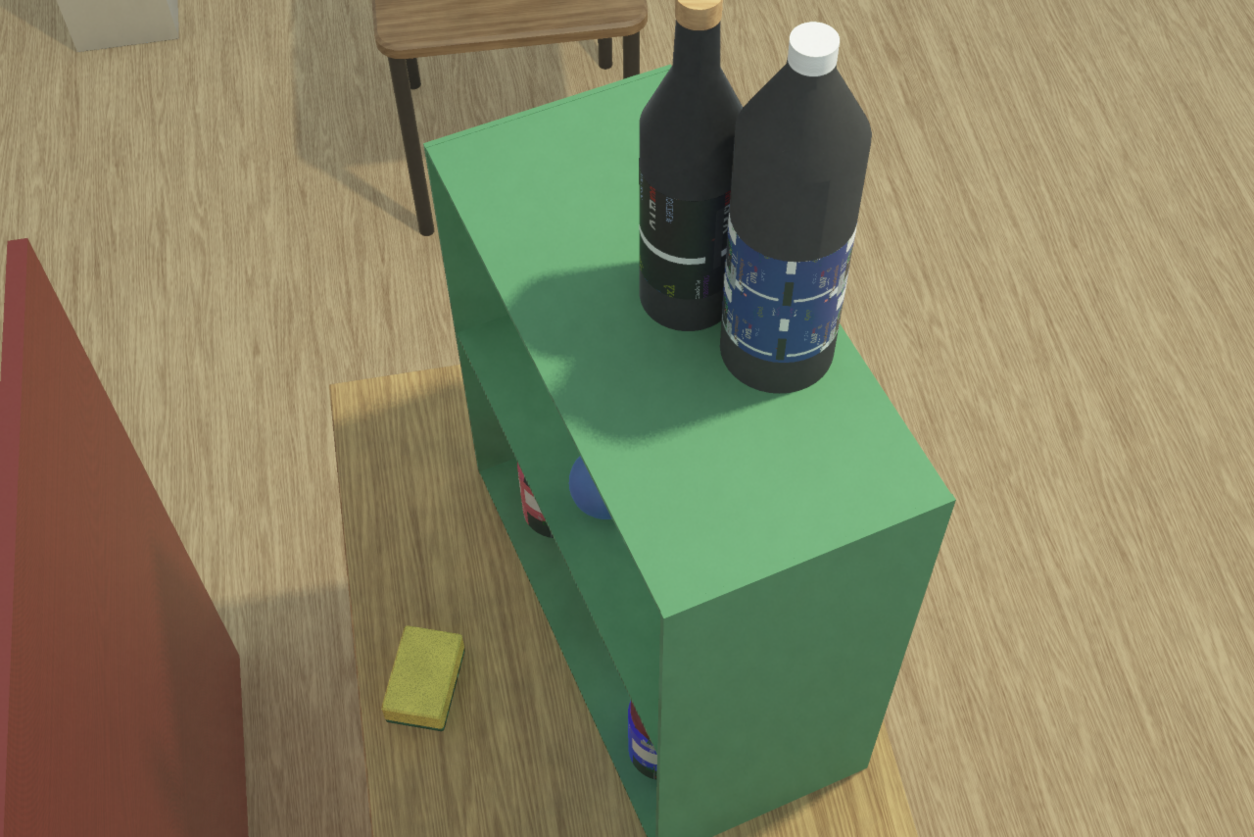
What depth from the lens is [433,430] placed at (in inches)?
69.82

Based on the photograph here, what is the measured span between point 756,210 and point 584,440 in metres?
0.23

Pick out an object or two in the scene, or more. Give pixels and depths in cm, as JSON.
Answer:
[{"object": "sponge", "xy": [423, 678], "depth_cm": 156.4}]

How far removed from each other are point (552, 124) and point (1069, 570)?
1425mm

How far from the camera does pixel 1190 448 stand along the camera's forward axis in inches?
100.18

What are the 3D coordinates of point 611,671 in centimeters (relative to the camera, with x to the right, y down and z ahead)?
(-1.6, 26.3, 159.8)

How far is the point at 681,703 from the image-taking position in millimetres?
1194

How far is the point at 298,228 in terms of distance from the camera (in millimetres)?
2825

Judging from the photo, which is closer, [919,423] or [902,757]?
[902,757]

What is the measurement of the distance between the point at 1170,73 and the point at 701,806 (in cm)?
216.2

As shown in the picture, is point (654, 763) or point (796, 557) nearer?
point (796, 557)

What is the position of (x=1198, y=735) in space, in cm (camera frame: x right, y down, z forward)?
(84.1, 46.6, 226.7)

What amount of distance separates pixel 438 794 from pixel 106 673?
0.36m

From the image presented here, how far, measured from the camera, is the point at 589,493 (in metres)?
1.35

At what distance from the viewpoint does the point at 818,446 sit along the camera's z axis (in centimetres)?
113.4

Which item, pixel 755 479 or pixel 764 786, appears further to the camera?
pixel 764 786

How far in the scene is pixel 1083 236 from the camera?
9.184ft

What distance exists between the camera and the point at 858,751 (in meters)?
1.49
